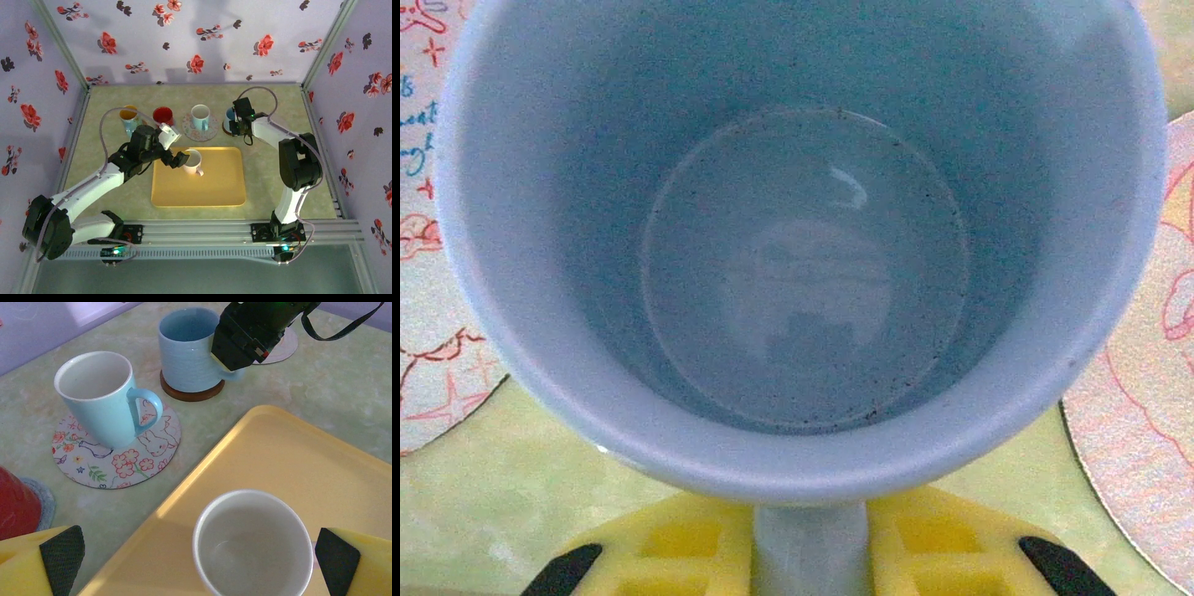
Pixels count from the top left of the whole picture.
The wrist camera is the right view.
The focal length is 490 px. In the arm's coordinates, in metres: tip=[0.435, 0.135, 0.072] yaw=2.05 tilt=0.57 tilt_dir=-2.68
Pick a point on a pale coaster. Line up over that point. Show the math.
Pale coaster: at (431, 311)
Going straight down, the gripper lands at: (809, 488)
Error right in the picture ≈ -0.115 m
Error up in the picture ≈ 0.043 m
Picture right, in the arm's axes = (cos(yaw), sin(yaw)) = (cos(2.05), sin(2.05)) = (-0.461, 0.887)
Picture up, in the arm's axes = (-sin(yaw), cos(yaw)) = (-0.887, -0.461)
Move = error right · picture right + error up · picture up = -0.115 · (-0.461, 0.887) + 0.043 · (-0.887, -0.461) = (0.015, -0.122) m
Target = tip + move = (0.435, 0.135) + (0.015, -0.122) = (0.450, 0.013) m
Length of the move = √(0.015² + (-0.122)²) = 0.123 m
Lined up before the move (within 0.02 m)? 0.123 ≥ 0.02, so no
